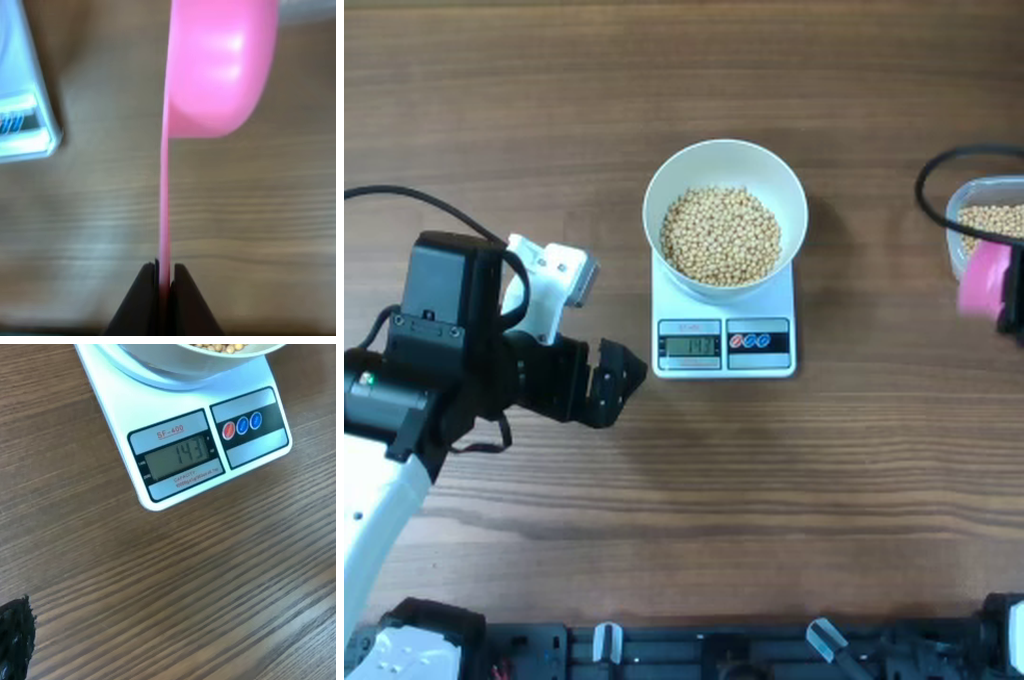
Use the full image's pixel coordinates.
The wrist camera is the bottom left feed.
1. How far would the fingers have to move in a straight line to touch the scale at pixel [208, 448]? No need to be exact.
8 in.
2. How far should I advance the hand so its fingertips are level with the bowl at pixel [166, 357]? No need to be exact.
6 in.
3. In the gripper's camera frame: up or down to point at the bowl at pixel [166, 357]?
Up.
